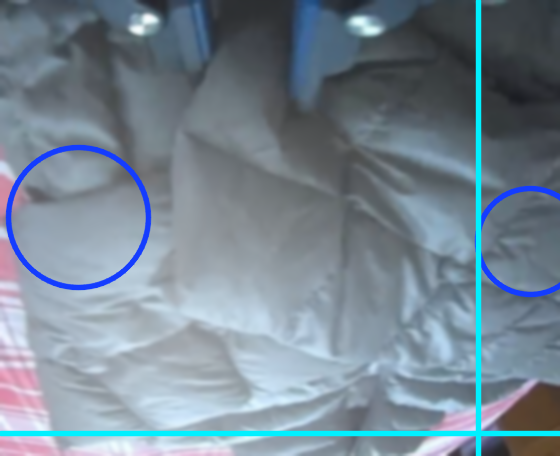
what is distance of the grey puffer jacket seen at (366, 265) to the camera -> 13.5 cm
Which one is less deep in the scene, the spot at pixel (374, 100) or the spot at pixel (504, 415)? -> the spot at pixel (374, 100)
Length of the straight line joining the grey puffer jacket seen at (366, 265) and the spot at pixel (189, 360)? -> 11.6 cm
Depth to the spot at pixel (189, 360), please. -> 20.5 cm
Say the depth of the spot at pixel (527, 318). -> 17.1 cm
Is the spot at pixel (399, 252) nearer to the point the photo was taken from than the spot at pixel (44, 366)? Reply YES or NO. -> YES
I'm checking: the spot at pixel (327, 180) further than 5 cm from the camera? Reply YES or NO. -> YES
